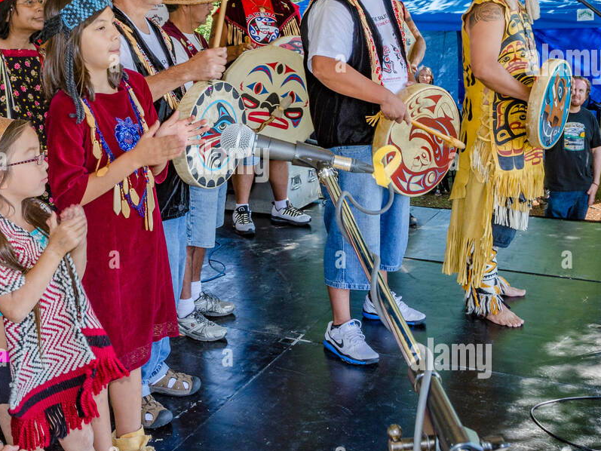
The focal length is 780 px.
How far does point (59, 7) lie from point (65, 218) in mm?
749

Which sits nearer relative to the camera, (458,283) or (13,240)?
(13,240)

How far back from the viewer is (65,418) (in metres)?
2.22

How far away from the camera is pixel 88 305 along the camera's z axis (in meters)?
2.34

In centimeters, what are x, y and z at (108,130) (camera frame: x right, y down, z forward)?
(-63, -31, 252)

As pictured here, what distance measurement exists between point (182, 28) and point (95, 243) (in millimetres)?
2033

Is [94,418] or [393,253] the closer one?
[94,418]

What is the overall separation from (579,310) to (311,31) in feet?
7.02

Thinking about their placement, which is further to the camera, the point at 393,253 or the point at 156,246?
the point at 393,253

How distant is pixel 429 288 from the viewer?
4826 millimetres

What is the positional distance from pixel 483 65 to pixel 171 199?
1764 mm

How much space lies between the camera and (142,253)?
2.62 metres

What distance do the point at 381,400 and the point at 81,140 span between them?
173 cm

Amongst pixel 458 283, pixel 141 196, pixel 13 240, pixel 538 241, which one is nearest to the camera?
pixel 13 240

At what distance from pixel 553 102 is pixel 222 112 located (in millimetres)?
1729

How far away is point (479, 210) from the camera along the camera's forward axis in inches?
167

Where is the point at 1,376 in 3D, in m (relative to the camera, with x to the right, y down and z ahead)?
(-0.87, 0.44, 2.24)

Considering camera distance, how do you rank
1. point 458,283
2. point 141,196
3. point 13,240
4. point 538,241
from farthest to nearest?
1. point 538,241
2. point 458,283
3. point 141,196
4. point 13,240

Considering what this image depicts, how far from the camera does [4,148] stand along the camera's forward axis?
7.00 feet

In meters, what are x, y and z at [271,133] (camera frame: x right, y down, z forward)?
(-0.17, -0.54, 4.57)

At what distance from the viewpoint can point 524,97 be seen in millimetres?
3975

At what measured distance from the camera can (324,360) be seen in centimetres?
379

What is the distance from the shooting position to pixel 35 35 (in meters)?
3.60
